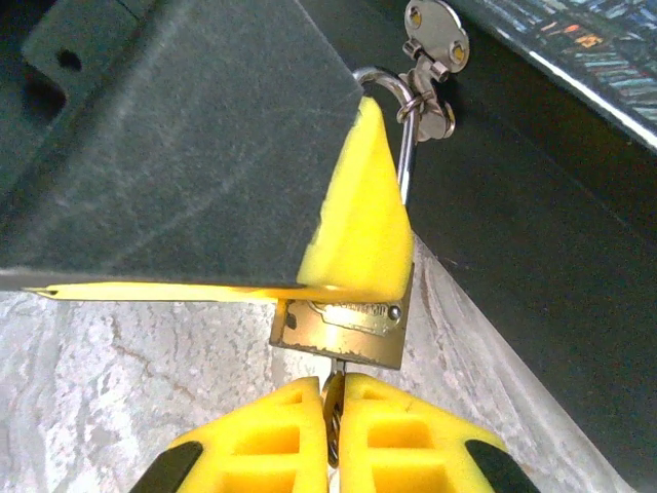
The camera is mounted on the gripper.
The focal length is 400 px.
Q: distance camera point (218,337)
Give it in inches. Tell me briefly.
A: The distance from the camera to point (218,337) is 5.7 inches.
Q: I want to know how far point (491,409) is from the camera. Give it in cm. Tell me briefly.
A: Measured from the camera, point (491,409) is 13.1 centimetres away.
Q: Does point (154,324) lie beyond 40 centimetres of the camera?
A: No
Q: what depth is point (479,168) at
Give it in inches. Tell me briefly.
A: Point (479,168) appears at a camera distance of 4.3 inches.
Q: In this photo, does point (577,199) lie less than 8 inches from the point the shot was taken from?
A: Yes
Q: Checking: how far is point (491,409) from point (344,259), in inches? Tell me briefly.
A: The vector from point (491,409) to point (344,259) has a length of 3.9 inches.
